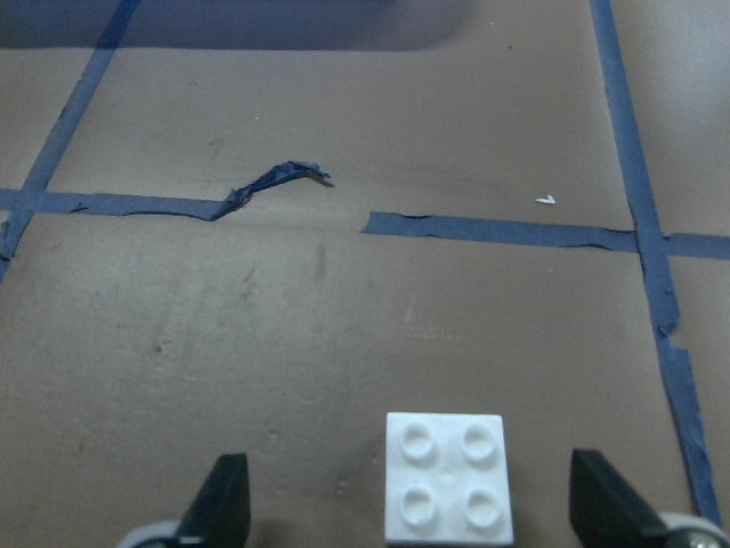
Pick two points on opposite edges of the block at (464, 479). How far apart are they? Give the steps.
Actual span: about 3.1 cm
Edges: (387, 478), (507, 480)
Span in pixels = sqrt((507 - 387)^2 + (480 - 478)^2) = 120 px
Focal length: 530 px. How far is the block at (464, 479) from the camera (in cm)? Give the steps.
Depth = focal length * actual span / span in pixels = 530 * 3.1 / 120 = 13.7 cm
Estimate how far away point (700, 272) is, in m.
0.189
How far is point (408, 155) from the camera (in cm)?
21.8
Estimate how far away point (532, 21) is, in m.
0.261
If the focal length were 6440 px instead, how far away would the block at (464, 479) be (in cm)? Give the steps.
Depth = focal length * actual span / span in pixels = 6440 * 3.1 / 120 = 166.4 cm
